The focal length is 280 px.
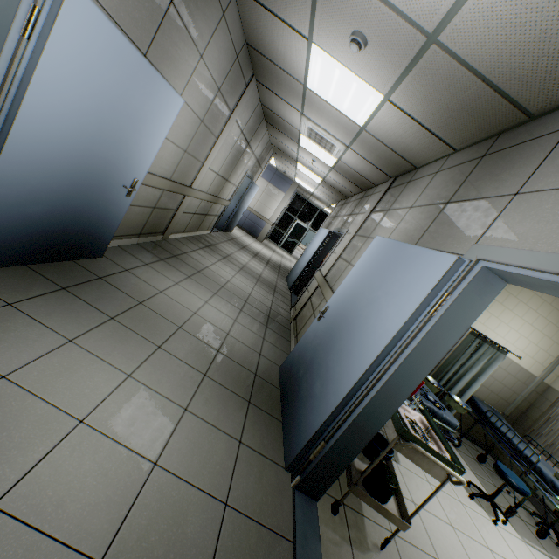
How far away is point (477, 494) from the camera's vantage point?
3.62m

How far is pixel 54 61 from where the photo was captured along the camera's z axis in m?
1.73

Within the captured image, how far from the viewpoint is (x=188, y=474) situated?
174cm

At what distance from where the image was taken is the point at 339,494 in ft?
7.69

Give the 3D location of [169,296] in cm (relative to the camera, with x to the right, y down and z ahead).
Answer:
(-141, 22, 358)

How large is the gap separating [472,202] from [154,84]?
291 cm

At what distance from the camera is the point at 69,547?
3.86ft

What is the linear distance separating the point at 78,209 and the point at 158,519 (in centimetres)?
254

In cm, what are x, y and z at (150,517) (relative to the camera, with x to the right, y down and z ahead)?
(-66, 122, 143)

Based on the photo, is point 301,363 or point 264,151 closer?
point 301,363

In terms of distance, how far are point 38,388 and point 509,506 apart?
5575 millimetres

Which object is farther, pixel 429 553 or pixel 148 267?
pixel 148 267

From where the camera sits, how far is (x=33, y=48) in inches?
65.2

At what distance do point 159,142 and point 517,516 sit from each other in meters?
6.88

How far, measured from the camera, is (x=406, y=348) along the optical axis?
1893 millimetres

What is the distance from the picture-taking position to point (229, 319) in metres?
4.04

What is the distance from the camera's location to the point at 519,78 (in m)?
1.91

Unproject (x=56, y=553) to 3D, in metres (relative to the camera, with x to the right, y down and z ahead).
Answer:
(-0.91, 1.12, 1.14)

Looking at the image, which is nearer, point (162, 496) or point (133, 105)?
point (162, 496)

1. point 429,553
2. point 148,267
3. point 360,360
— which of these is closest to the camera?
point 360,360

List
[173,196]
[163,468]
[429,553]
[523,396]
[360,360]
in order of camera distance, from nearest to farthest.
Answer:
[163,468] < [360,360] < [429,553] < [173,196] < [523,396]

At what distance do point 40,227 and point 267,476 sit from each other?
2.72m

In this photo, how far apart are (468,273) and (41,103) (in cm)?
296
